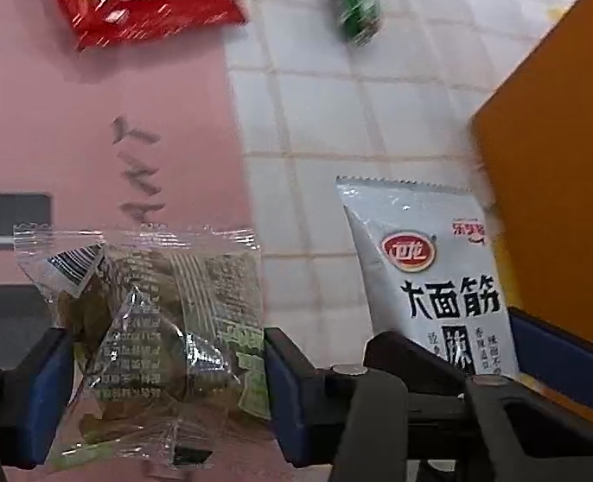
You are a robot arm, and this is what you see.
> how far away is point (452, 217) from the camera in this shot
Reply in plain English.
I'd say 21.3 cm.
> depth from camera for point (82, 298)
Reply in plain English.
The depth is 14.3 cm.
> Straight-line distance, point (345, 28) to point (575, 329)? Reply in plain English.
They're about 18.8 cm apart.
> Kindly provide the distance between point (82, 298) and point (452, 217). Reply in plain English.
My estimate is 12.5 cm.
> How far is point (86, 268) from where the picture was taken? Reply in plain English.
About 14.6 cm from the camera.
